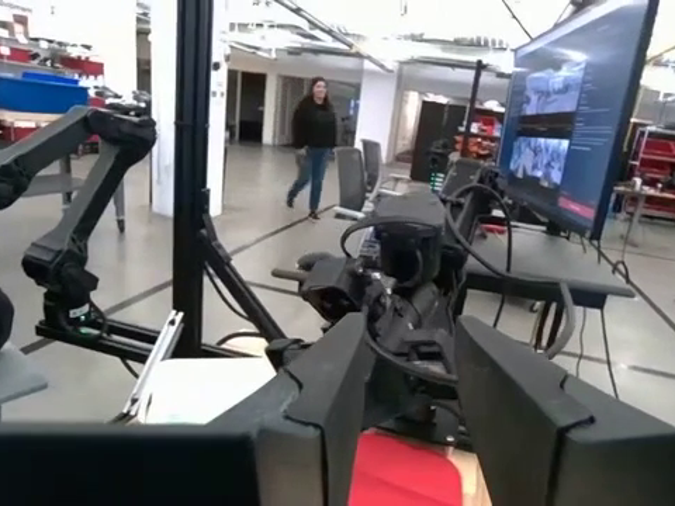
The distance from the camera to the surface at (x=515, y=377) comes out to 71 millimeters.
The distance from the camera to the surface at (x=639, y=345) comes out to 2890 millimeters.
The distance from the camera to the surface at (x=262, y=253) comes out to 3667 millimeters.
The distance from the camera to the surface at (x=481, y=194) comes out to 617 millimeters.
The distance from the camera to the surface at (x=530, y=85) comes out to 1116 millimeters.
The distance from the camera to the surface at (x=350, y=388) comes out to 81 millimeters.
In this image, the depth of the surface at (x=239, y=193) is roughly 5295 millimeters.
